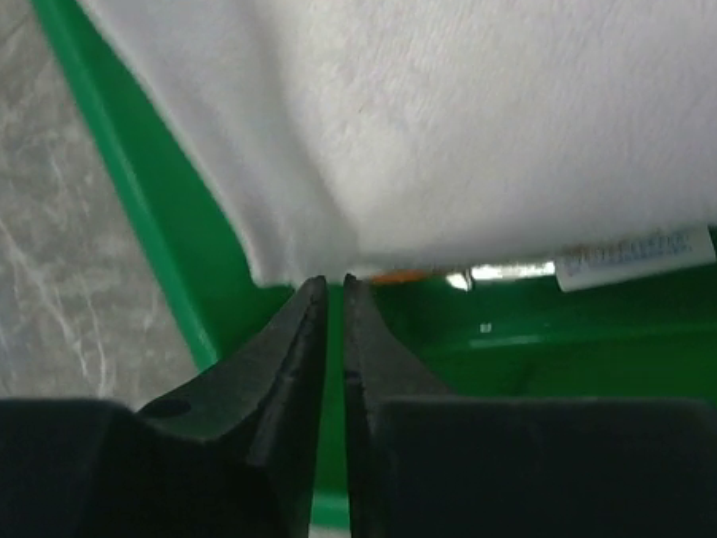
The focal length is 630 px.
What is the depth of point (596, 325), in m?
0.159
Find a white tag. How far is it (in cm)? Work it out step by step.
Location: (631, 258)
Edge pixels: (557, 273), (711, 243)
Apparent size = sqrt((711 - 557)^2 + (273 - 243)^2) = 157 px
Physical size: about 3.4 cm
Depth = focal length * physical size / apparent size = 630 * 3.4 / 157 = 13.6 cm
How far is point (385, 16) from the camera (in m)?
0.117
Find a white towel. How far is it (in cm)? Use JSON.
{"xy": [423, 51], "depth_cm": 11.6}
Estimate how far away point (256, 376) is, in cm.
8.7
